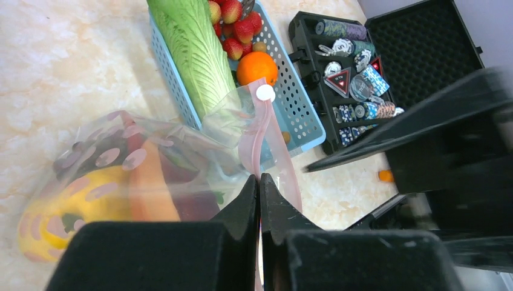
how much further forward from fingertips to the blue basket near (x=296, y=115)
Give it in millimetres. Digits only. 282
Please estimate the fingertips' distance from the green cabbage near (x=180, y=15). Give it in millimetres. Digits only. 300
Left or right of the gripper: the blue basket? right
